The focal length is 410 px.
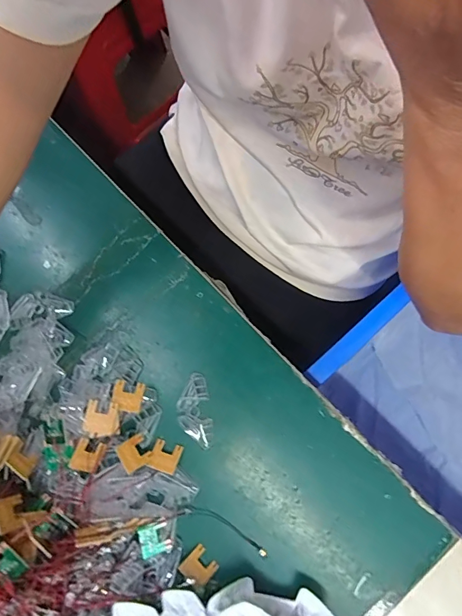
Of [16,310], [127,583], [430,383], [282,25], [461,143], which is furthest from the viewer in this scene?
[430,383]

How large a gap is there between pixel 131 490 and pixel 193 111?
1.362 ft

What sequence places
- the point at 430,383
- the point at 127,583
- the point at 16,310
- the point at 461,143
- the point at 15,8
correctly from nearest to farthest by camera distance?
the point at 461,143 < the point at 15,8 < the point at 127,583 < the point at 16,310 < the point at 430,383

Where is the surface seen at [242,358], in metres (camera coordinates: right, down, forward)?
(0.011, 0.048, 0.378)

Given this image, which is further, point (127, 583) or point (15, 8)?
point (127, 583)

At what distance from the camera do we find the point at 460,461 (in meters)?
0.702

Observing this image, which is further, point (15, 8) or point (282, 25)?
point (282, 25)

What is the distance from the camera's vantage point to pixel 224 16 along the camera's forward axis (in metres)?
0.246

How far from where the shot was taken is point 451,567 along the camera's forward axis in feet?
1.112

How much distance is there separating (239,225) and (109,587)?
1.228 ft

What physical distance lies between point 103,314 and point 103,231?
3.31 inches

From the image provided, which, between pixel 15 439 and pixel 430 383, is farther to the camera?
pixel 430 383

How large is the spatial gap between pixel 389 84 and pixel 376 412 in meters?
0.605

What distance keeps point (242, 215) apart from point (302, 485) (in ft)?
0.949

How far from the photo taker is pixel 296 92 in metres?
0.290

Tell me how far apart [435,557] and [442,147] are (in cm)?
34.8

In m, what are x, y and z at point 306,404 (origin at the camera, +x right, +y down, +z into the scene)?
(0.069, 0.089, 0.370)

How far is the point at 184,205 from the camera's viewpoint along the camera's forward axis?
1.898 feet

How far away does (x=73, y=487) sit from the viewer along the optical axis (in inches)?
13.75

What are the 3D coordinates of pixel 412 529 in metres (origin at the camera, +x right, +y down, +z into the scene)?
(0.154, 0.189, 0.346)

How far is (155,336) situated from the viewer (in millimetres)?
387

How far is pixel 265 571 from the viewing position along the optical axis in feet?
1.127

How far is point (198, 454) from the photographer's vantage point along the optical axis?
0.365 metres
